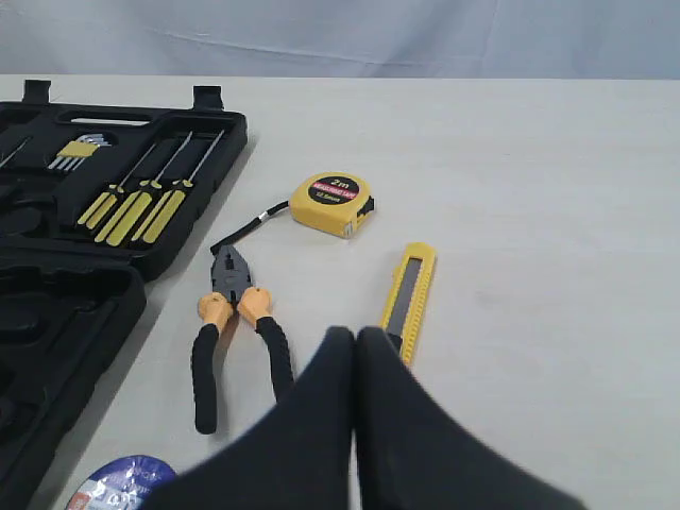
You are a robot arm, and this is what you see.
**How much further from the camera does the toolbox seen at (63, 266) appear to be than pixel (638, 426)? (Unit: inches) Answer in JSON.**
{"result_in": 2.5}

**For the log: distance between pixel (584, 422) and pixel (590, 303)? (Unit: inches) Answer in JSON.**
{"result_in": 3.6}

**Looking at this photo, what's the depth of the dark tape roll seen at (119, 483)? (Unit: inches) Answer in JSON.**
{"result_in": 9.5}

